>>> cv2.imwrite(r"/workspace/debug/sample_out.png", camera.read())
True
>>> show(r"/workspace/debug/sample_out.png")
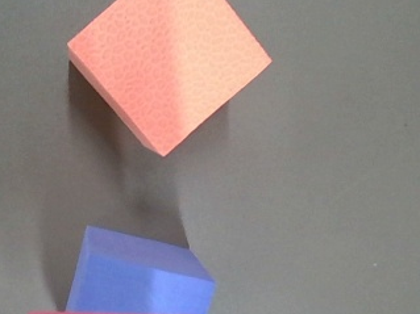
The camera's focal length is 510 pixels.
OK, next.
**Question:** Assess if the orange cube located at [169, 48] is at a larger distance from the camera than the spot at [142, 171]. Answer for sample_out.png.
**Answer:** No.

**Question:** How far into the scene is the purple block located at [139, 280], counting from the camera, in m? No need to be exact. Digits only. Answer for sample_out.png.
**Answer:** 0.22

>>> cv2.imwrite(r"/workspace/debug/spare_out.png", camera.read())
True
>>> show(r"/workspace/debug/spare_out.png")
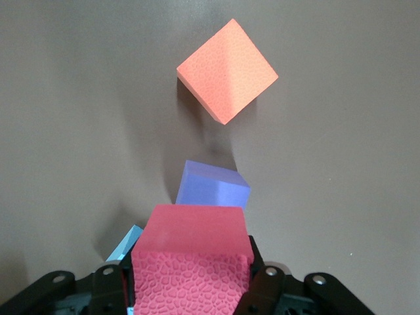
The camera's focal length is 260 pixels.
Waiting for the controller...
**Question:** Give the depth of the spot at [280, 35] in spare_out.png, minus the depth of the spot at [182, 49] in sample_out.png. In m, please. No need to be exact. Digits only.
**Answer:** 0.05

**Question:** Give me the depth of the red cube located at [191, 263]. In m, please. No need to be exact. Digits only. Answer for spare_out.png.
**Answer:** 0.12

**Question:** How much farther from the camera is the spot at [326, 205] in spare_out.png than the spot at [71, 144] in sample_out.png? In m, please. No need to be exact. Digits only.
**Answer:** 0.05

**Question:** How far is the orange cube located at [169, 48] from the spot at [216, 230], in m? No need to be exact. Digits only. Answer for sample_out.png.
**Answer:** 0.12

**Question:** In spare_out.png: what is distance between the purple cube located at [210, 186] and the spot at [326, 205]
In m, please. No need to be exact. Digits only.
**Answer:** 0.17

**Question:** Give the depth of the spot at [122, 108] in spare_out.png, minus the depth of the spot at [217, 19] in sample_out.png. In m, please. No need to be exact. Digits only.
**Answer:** 0.05

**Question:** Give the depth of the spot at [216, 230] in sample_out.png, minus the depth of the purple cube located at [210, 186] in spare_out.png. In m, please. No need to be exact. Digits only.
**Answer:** 0.06

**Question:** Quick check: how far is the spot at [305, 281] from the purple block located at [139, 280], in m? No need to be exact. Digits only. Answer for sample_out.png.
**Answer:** 0.12

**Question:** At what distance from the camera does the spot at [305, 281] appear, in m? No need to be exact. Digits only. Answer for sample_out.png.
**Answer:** 0.30

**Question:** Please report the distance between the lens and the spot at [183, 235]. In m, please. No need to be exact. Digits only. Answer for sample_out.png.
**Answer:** 0.28

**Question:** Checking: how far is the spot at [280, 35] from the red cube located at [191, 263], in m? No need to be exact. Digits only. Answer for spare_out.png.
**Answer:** 0.24

